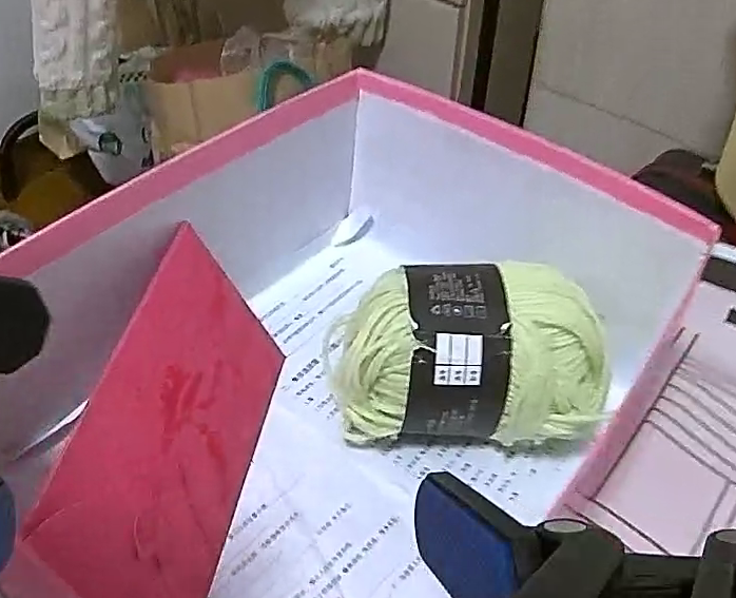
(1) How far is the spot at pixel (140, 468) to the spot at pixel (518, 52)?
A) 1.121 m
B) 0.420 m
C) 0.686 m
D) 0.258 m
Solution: A) 1.121 m
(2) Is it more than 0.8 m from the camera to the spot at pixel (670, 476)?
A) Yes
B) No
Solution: B) No
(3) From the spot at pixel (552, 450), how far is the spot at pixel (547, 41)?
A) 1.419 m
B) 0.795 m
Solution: B) 0.795 m
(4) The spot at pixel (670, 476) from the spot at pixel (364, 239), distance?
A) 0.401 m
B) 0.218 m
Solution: B) 0.218 m
